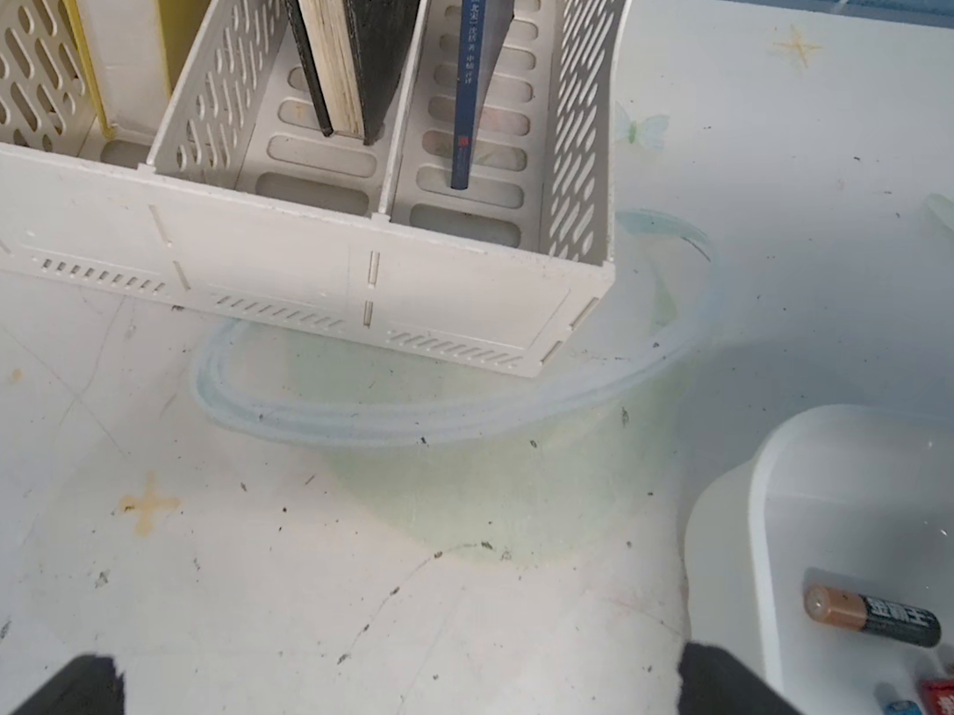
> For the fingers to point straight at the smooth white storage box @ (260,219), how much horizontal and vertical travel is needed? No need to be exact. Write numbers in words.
Five centimetres to the left; two centimetres up.
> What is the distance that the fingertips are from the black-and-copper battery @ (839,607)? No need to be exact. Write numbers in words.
Twenty-four centimetres.
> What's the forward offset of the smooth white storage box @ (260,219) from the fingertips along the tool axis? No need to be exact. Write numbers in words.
Fourteen centimetres.
